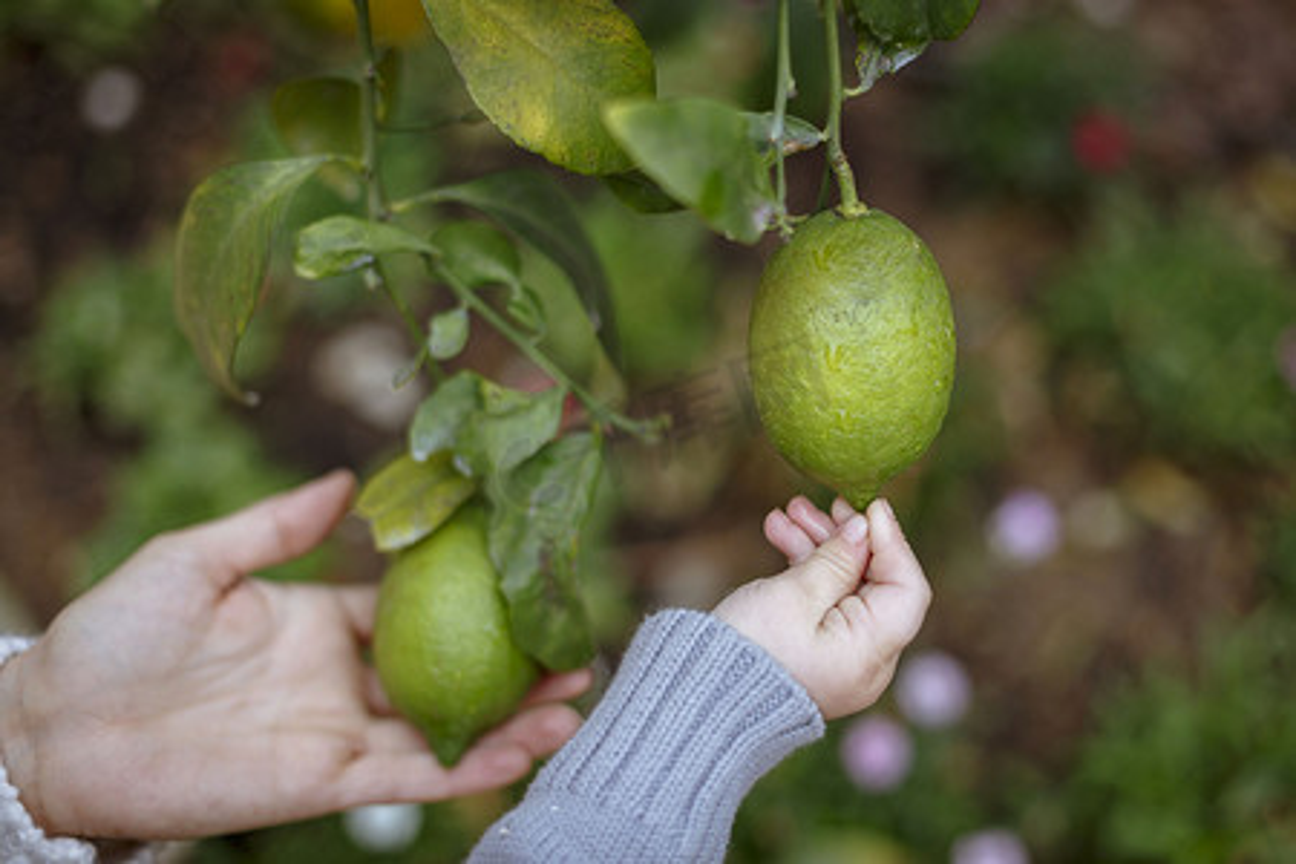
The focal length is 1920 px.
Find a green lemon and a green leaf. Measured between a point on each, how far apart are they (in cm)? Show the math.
Green lemon: pixel (851, 349), depth: about 53.0 cm
Green leaf: pixel (231, 254), depth: about 57.8 cm
Gap across the image: about 18.4 cm
Depth gap = 57.8 - 53.0 = 4.8 cm
Distance = sqrt(gap across the image^2 + depth gap^2) = sqrt(18.4^2 + 4.8^2) = 19.0 cm
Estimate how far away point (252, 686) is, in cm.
78.3
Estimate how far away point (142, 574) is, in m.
0.75
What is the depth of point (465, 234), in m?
0.63
